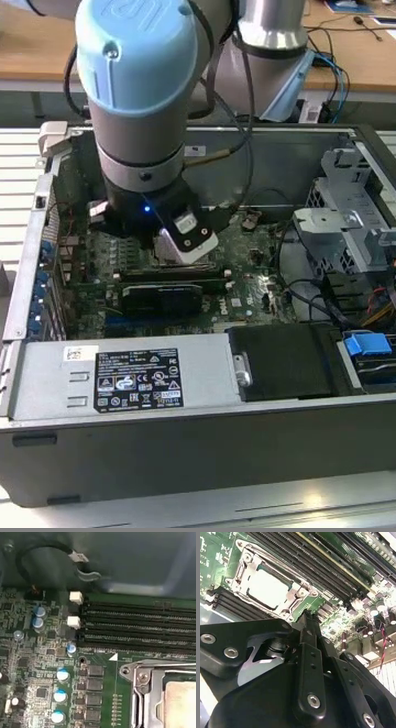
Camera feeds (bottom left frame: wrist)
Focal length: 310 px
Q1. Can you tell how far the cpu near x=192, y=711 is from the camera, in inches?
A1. Its depth is about 8.1 inches.

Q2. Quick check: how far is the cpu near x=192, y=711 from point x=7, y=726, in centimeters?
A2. It's about 12.6 centimeters.

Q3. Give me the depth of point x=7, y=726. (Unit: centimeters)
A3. Roughly 21.0 centimeters from the viewpoint.

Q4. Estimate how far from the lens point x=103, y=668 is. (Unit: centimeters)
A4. It's roughly 22.3 centimeters from the lens.

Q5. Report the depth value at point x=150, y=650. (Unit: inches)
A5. Maybe 9.0 inches.

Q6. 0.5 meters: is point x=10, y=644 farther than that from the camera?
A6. no

